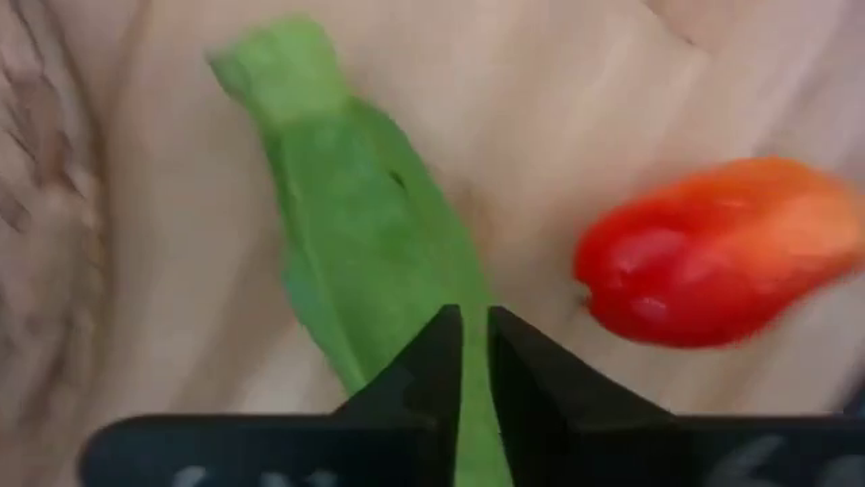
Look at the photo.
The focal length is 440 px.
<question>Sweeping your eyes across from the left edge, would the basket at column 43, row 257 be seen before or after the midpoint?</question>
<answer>before</answer>
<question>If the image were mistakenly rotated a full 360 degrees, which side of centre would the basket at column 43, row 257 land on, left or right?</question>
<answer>left</answer>
